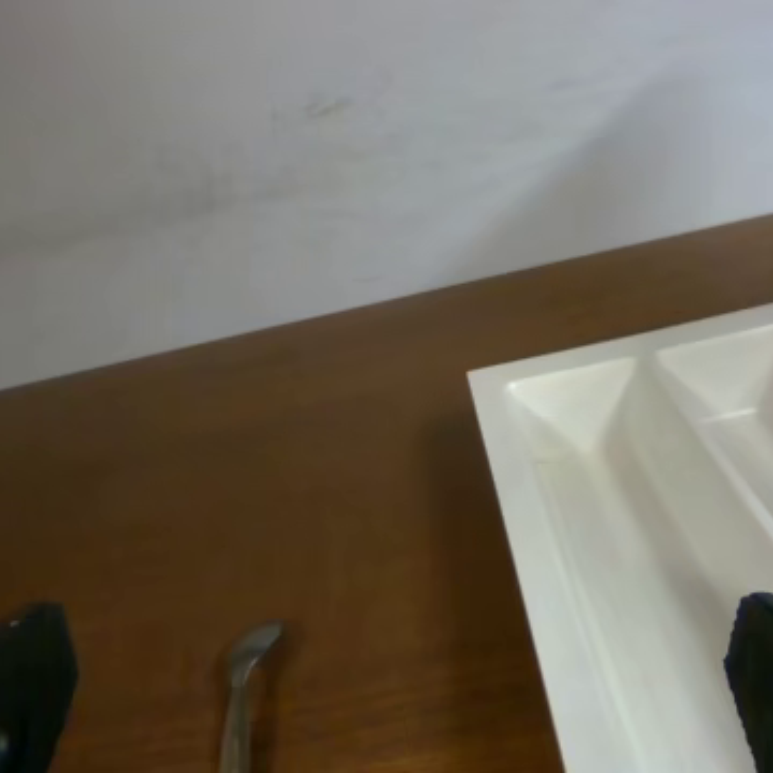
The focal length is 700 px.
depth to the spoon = 12.5in
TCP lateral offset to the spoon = 2.7in left
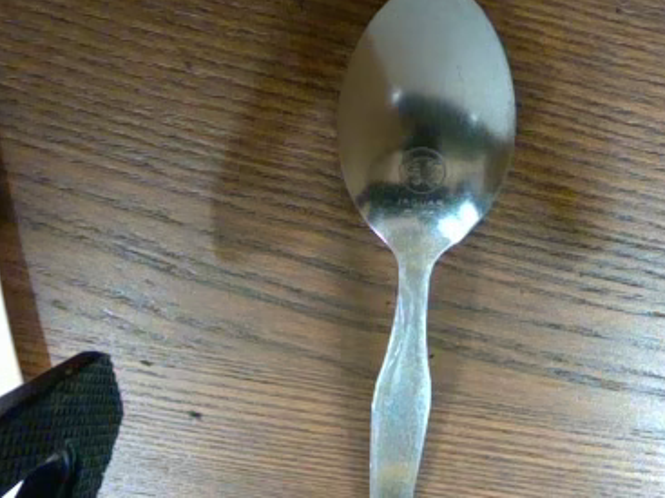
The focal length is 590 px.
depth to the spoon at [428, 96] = 3.6in
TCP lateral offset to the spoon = 0.2in right
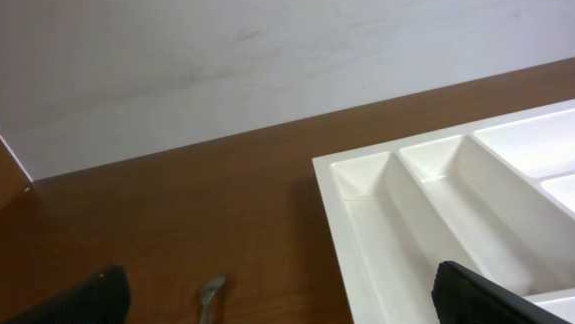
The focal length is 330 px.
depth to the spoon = 12.6in
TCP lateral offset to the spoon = 2.7in left
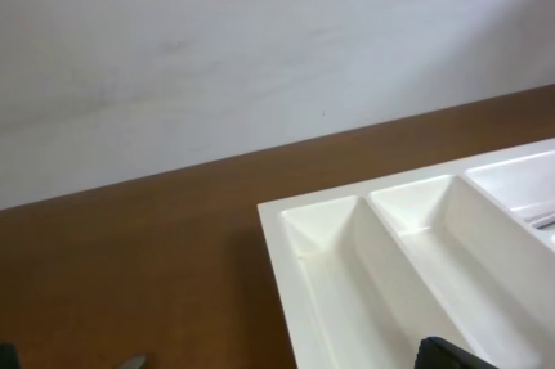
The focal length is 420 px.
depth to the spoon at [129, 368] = 12.5in
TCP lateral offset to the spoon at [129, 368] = 2.7in left
